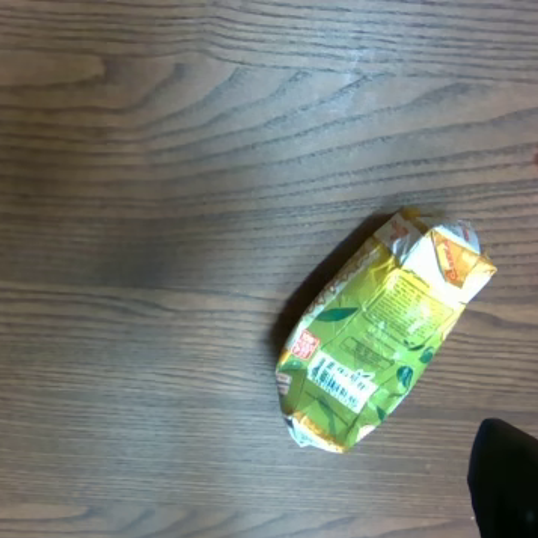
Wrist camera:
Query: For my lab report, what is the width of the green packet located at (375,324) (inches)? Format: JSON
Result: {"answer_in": 2.5}
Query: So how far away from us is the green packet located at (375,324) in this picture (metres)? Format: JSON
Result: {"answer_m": 0.245}
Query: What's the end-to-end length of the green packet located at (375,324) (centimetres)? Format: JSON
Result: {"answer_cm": 14.0}
